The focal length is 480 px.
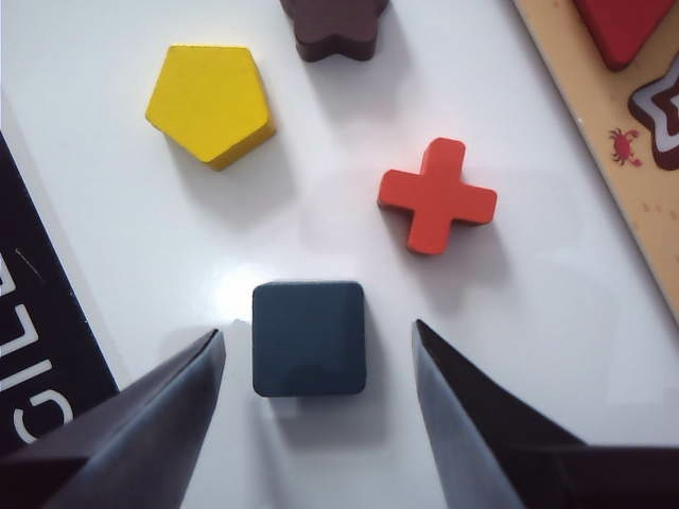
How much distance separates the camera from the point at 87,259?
0.508 ft

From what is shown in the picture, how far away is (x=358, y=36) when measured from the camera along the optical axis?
144 mm

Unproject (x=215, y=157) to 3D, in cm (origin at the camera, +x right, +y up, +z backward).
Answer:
(-3.9, 2.8, -14.4)

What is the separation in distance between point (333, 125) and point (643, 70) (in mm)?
93

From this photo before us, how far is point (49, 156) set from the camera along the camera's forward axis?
0.508 feet

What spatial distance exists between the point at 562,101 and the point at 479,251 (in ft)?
0.180

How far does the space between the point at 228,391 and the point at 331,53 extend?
11.3 cm

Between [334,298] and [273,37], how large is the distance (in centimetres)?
8.6

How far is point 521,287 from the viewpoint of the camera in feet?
0.508

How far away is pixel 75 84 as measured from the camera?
155mm

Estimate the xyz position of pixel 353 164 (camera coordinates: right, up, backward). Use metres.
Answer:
(0.003, 0.028, -0.155)

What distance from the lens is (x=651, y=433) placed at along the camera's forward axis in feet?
0.509

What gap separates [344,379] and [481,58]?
0.109m

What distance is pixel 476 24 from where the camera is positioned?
155 mm

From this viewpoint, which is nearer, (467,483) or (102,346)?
(467,483)

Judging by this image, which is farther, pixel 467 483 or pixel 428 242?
pixel 428 242

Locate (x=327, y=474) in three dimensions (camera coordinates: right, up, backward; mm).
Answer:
(-6, -71, -154)

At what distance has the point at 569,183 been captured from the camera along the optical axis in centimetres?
15.5

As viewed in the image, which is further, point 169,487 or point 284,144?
point 284,144

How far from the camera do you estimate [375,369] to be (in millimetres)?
155

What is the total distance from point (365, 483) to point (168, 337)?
0.078 m
